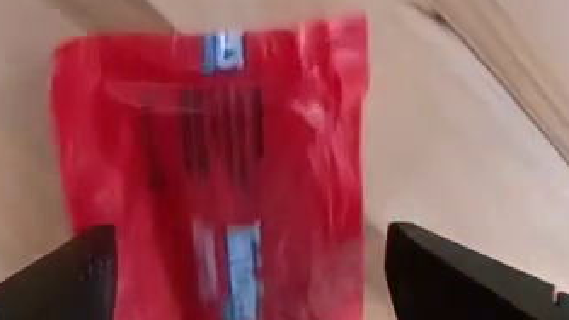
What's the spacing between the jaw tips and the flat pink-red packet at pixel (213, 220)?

approximately 11mm

